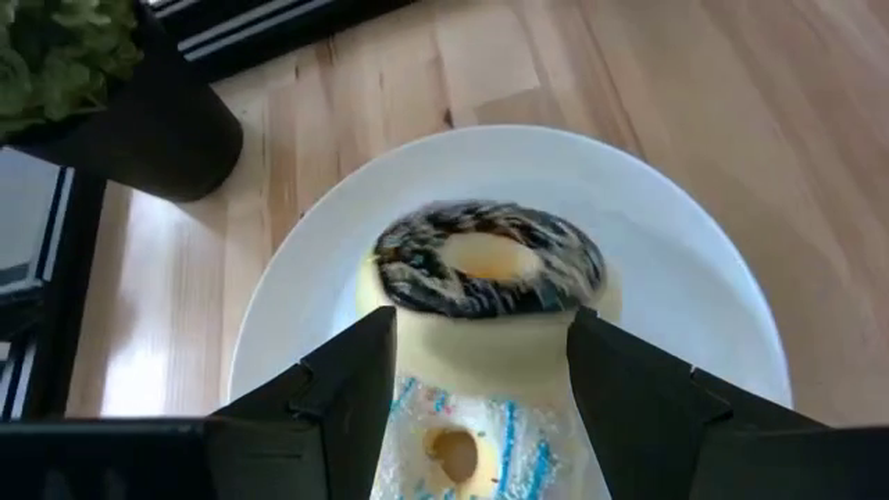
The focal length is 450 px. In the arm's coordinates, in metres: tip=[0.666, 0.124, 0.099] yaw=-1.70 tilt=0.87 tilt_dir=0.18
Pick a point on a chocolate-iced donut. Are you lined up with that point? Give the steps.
Chocolate-iced donut: at (485, 261)
Spot straight below the gripper: (489, 333)
Gap right in the picture ≈ -0.001 m
Gap up in the picture ≈ 0.020 m
Picture right, in the arm's axes = (cos(yaw), sin(yaw)) = (cos(-1.70), sin(-1.70)) = (-0.129, -0.992)
Picture up, in the arm's axes = (-sin(yaw), cos(yaw)) = (0.992, -0.129)
Move = gap right * picture right + gap up * picture up = -0.001 * (-0.129, -0.992) + 0.020 * (0.992, -0.129) = (0.020, -0.002) m
New position = tip + move = (0.666, 0.124) + (0.020, -0.002) = (0.686, 0.122) m
Distance to move = sqrt(0.020^2 + (-0.002)^2) = 0.02010 m
Lined up (within 0.02 m)? 0.02010 >= 0.02, so no
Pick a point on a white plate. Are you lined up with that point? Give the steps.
White plate: at (695, 278)
Spot straight below the gripper: (489, 333)
Gap right in the picture ≈ 0.059 m
Gap up in the picture ≈ 0.030 m
Picture right, in the arm's axes = (cos(yaw), sin(yaw)) = (cos(-1.70), sin(-1.70)) = (-0.129, -0.992)
Picture up, in the arm's axes = (-sin(yaw), cos(yaw)) = (0.992, -0.129)
Move = gap right * picture right + gap up * picture up = 0.059 * (-0.129, -0.992) + 0.030 * (0.992, -0.129) = (0.022, -0.062) m
New position = tip + move = (0.666, 0.124) + (0.022, -0.062) = (0.688, 0.062) m
Distance to move = sqrt(0.022^2 + (-0.062)^2) = 0.066 m
Lined up (within 0.02 m)? 0.066 >= 0.02, so no
